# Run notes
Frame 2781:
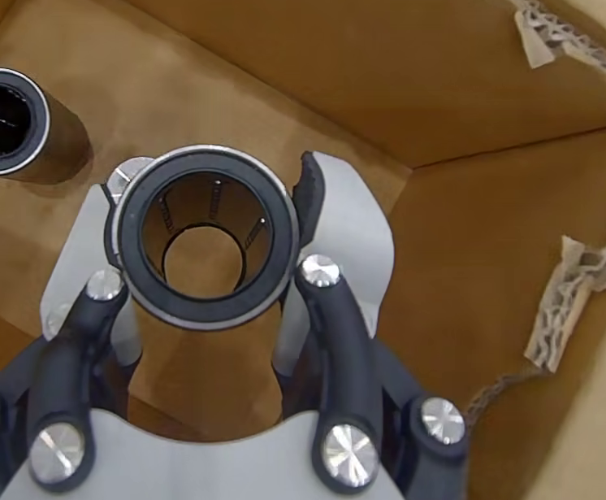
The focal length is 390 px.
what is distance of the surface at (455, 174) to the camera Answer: 22.3 cm
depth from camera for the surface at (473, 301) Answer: 16.8 cm
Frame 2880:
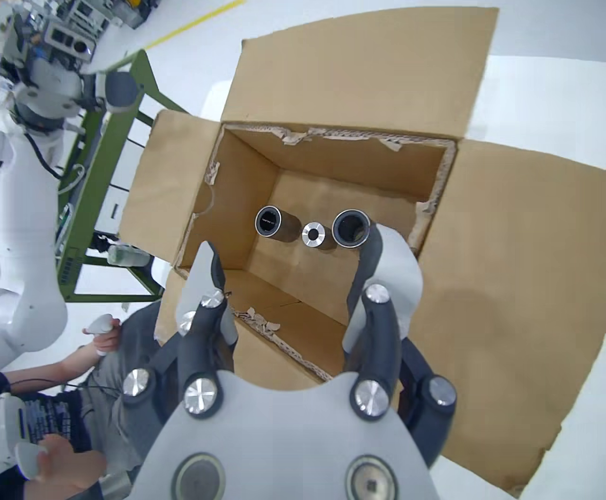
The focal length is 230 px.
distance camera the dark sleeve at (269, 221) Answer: 37.8 cm
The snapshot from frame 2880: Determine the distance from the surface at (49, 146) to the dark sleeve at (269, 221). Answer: 34.1 cm
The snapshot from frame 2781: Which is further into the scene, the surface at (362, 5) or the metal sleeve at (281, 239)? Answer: the surface at (362, 5)
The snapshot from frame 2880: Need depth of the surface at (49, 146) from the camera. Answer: 30.1 cm
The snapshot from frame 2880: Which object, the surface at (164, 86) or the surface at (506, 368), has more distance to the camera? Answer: the surface at (164, 86)
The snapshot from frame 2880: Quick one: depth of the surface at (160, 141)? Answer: 34.6 cm
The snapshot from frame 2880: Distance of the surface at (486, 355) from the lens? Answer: 14.1 cm
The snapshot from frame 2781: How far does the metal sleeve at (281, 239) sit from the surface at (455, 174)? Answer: 15.8 cm
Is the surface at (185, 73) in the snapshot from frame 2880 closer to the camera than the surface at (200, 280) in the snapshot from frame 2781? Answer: nope
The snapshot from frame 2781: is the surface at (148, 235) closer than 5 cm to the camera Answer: nope
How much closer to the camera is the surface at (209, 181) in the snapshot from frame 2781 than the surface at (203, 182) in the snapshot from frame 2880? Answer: 22.2 cm
